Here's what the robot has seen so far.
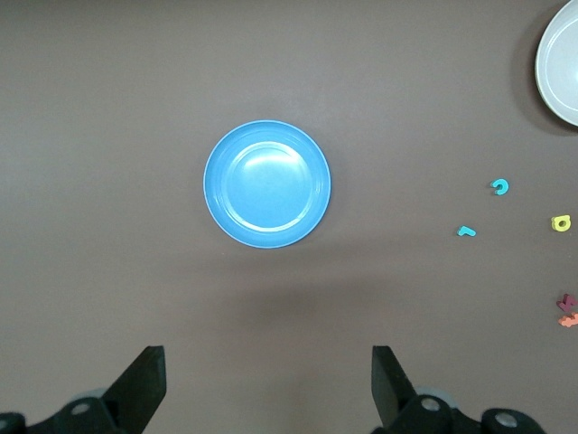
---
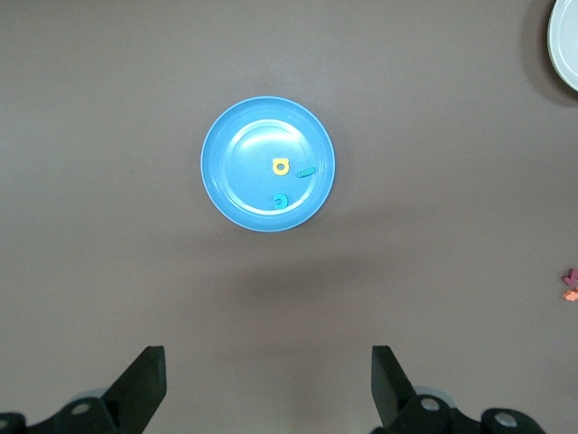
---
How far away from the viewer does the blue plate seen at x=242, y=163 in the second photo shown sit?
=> 0.531 m
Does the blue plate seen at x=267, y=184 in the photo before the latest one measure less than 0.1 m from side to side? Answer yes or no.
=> no
